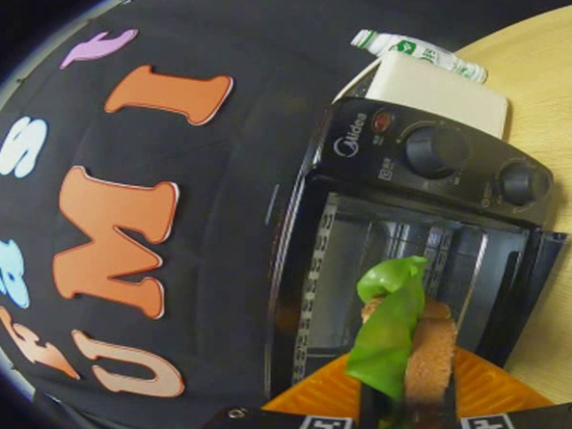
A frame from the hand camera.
camera to the spot at (354, 21) distance pls
0.632m
At what distance from the camera does the spot at (177, 424) appear?
0.725m
Tell me the distance between the spot at (354, 21) and the spot at (177, 424).
1.343m
Which is nearest the camera out of the spot at (561, 290) and the spot at (264, 194)?
the spot at (561, 290)
